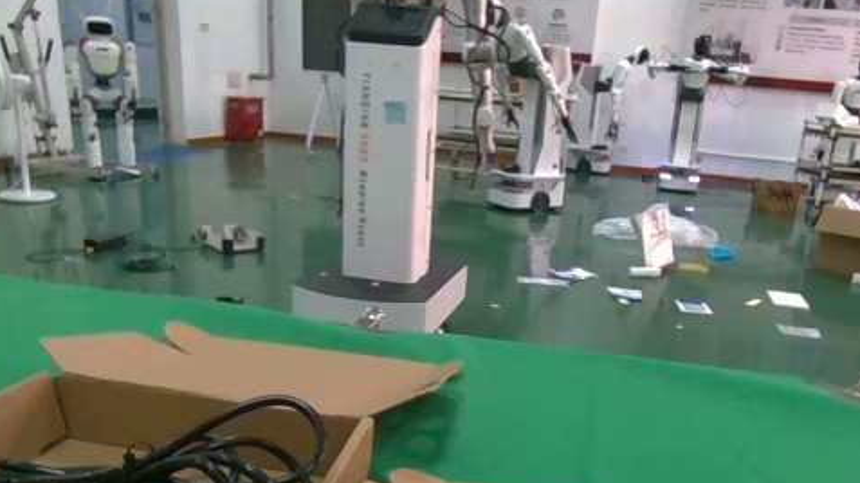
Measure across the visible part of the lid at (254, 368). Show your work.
True size ≈ 31.4 cm
Opposite edges: (46, 338), (422, 393)
Size in pixels = √((422 - 46)² + (393 - 338)²) = 380 px
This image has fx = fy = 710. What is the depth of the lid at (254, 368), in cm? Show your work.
Depth = focal length × true size / size in pixels = 710 × 31.4 / 380 = 58.7 cm
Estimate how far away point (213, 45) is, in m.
6.599
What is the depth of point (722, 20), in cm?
659.4
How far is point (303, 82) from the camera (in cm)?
713.1
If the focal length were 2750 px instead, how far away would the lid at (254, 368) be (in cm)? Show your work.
Depth = focal length × true size / size in pixels = 2750 × 31.4 / 380 = 227.2 cm
